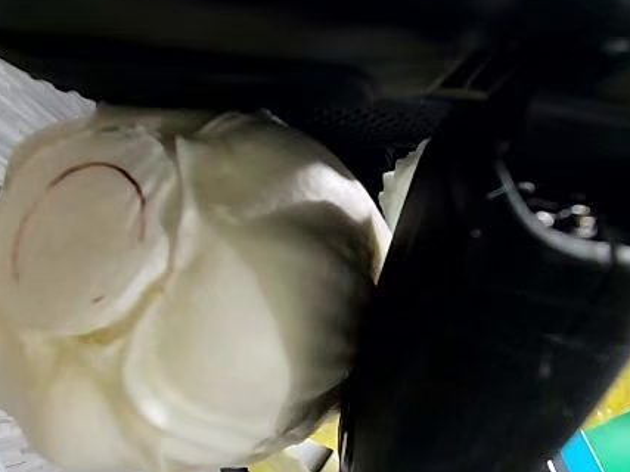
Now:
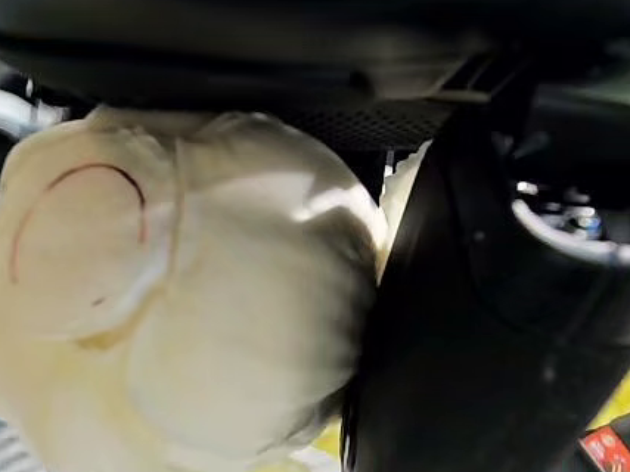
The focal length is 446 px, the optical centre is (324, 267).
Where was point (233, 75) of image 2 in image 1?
on the gripper
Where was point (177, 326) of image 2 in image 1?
moved
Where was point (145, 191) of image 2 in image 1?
moved
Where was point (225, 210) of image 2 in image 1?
moved
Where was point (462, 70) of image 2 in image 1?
on the gripper
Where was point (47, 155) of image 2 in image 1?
moved
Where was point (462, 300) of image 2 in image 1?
on the gripper
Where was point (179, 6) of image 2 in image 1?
on the gripper
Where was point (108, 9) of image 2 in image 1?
on the gripper
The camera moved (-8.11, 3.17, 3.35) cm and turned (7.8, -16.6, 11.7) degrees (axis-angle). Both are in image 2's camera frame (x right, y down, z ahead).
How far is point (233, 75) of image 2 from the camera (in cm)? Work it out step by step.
In image 1: it moves with the camera, so can't triangulate
Depth by eye ≈ 6.4 cm
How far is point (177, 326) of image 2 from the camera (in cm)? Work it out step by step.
In image 1: it moved, so can't triangulate
Depth by eye ≈ 7.4 cm
